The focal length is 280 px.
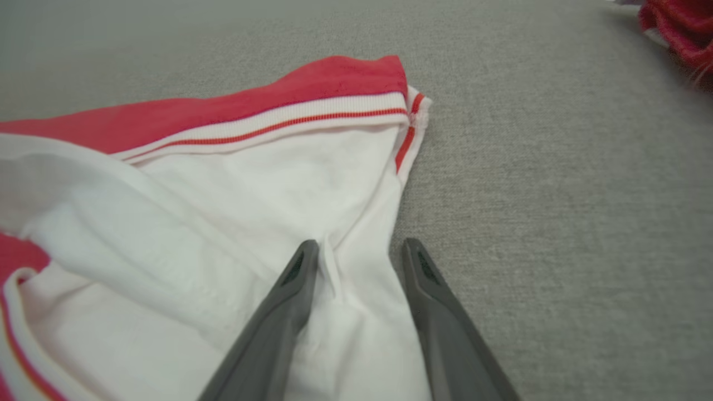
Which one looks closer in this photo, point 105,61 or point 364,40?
point 364,40

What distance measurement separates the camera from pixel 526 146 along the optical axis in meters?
0.11

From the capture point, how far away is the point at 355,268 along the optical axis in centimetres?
9.2

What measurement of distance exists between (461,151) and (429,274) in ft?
0.19

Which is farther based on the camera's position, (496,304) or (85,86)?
(85,86)

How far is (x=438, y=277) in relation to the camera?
0.08m

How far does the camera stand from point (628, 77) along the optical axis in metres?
0.13

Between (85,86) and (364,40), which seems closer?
(364,40)

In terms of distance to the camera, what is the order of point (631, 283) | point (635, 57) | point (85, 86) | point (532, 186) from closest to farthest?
point (631, 283) → point (532, 186) → point (635, 57) → point (85, 86)

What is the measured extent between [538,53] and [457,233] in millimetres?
129

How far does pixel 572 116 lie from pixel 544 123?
0.045 feet

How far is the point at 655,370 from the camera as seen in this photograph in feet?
0.22

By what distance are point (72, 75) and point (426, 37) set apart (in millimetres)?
326

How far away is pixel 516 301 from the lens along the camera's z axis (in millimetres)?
81

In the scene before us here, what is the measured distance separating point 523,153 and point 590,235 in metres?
0.04

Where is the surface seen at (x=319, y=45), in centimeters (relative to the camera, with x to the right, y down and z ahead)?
(-2.5, -12.3, 19.0)

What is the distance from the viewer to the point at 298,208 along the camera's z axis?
10.7 centimetres

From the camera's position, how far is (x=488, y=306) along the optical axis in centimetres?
8.1

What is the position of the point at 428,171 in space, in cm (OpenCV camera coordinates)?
(2.9, -2.0, 11.0)

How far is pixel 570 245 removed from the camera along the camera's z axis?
3.41 inches

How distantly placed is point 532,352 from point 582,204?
5.5 centimetres

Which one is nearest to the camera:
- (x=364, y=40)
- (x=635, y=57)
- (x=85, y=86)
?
(x=635, y=57)

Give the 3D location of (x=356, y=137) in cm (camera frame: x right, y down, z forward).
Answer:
(0.0, -3.5, 11.2)
